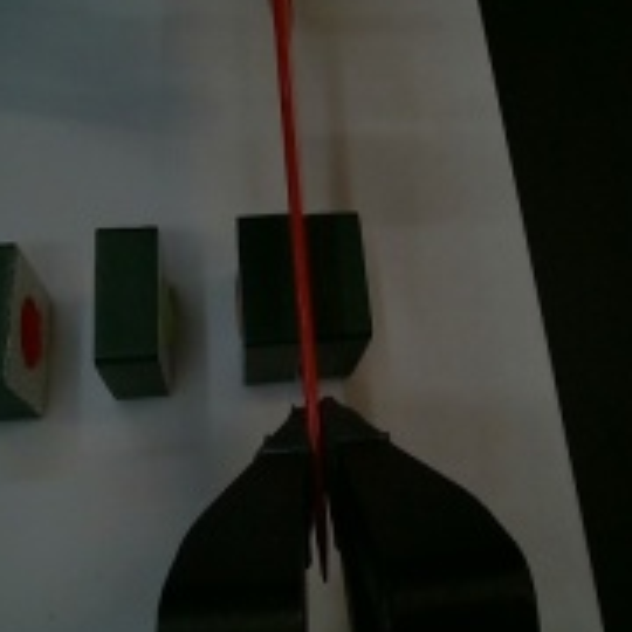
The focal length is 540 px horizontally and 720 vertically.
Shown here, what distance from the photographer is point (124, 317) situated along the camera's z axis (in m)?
0.161

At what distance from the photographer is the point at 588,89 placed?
265mm

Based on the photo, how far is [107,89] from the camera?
0.240m

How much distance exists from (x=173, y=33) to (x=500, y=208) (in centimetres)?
16.1

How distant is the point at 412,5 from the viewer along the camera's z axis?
0.272 metres

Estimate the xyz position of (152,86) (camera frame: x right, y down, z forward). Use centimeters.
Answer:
(-7.3, -7.7, 24.3)

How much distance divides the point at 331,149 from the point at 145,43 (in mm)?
94

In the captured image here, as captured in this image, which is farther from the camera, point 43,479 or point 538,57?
point 538,57

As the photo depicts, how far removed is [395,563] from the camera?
76 mm

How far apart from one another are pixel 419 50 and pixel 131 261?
16.7 cm

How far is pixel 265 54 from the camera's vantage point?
0.835ft

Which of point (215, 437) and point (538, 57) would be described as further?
point (538, 57)

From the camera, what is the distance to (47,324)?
0.197 meters

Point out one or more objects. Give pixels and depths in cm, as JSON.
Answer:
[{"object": "flat white cutting board", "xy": [64, 107], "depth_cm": 23.6}]

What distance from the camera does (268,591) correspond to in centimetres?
7.2

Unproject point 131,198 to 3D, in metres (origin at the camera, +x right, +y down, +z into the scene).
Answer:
(-0.077, -0.036, 0.224)

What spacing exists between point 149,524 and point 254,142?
127 millimetres

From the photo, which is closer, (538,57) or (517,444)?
(517,444)
